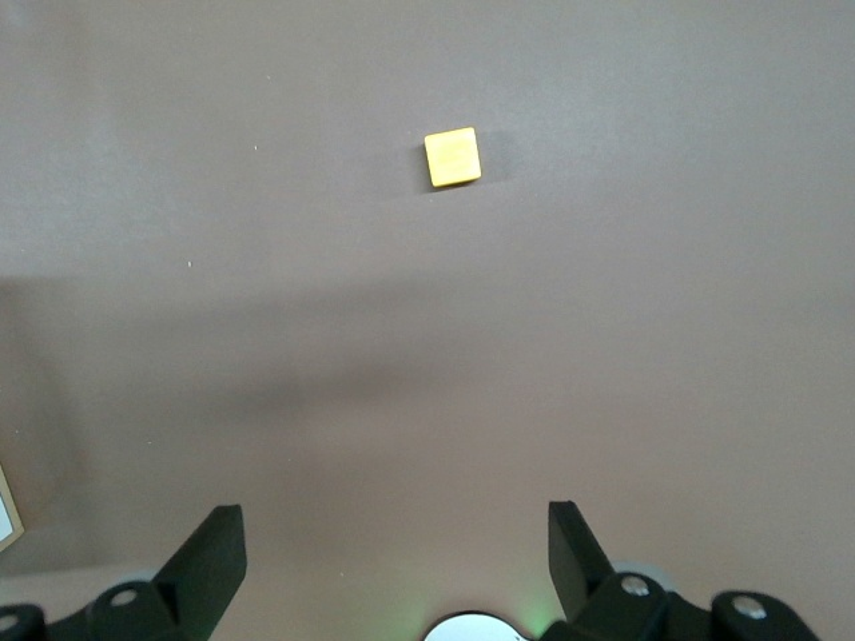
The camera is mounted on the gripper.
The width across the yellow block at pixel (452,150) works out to 5.1 centimeters.
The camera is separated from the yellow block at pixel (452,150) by 51.7 centimeters.
